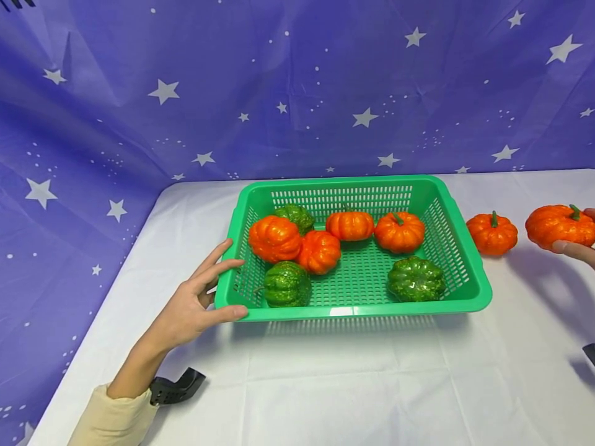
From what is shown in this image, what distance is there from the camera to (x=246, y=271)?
0.439 meters

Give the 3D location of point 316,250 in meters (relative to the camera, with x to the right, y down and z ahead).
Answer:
(0.030, 0.048, 0.457)

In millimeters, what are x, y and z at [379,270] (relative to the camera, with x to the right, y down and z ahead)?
(139, 89, 485)

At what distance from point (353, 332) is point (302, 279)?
0.389 ft

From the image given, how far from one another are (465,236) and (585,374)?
0.252 metres

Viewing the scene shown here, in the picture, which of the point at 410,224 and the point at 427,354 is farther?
the point at 410,224

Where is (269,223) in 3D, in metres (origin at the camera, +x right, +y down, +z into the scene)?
(-0.039, 0.000, 0.432)

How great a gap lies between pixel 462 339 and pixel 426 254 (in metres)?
0.149

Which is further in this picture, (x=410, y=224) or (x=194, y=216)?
(x=194, y=216)

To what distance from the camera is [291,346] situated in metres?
0.425

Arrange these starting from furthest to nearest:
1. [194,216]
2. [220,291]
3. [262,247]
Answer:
[194,216] > [262,247] > [220,291]

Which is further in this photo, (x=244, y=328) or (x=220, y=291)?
(x=244, y=328)

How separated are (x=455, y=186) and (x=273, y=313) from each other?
1.641ft

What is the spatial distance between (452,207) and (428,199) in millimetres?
57

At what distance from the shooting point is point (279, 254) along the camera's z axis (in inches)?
17.06

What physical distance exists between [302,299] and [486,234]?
12.80 inches

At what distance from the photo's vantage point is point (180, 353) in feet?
1.459

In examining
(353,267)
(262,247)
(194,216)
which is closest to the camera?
(262,247)

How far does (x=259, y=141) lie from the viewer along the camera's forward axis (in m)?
0.599

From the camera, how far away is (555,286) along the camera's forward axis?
431 millimetres

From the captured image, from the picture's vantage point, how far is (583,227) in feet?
1.143

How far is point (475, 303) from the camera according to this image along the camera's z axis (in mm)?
328

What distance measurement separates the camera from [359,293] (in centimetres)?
46.0
